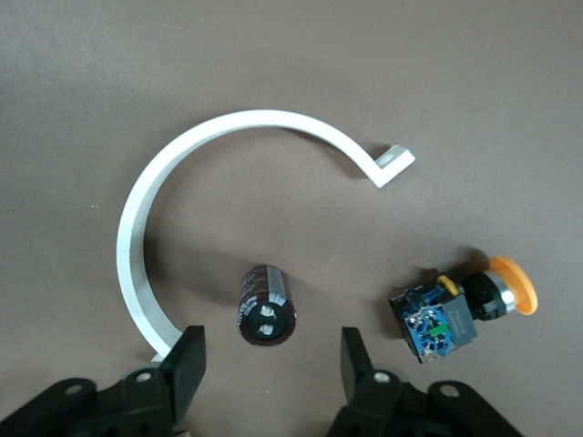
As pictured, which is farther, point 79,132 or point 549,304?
point 549,304

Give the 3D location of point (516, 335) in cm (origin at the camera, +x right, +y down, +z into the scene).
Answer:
(15.6, 7.9, 24.5)

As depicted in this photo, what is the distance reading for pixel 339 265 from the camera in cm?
22.1

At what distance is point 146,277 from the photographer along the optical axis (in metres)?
0.20

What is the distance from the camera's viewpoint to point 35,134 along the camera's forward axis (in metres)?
0.19

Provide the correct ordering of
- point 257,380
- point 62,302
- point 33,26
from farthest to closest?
point 257,380
point 62,302
point 33,26

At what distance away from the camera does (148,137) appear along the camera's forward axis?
195mm

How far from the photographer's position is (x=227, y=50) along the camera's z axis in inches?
7.49

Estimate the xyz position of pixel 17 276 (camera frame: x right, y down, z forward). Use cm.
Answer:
(-15.9, 3.1, 20.2)

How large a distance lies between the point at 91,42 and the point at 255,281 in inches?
5.99

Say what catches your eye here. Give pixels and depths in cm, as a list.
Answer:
- white arc-shaped clip (135, 215): 17.9 cm
- capacitor (265, 306): 17.0 cm

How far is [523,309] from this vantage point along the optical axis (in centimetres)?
20.7

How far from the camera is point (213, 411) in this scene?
23.1 cm

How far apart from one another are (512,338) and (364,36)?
222 mm

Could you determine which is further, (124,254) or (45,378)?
(45,378)

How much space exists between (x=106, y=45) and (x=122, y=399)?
0.566 feet

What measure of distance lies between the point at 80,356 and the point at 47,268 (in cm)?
5.8

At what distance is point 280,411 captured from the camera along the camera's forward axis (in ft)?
0.78
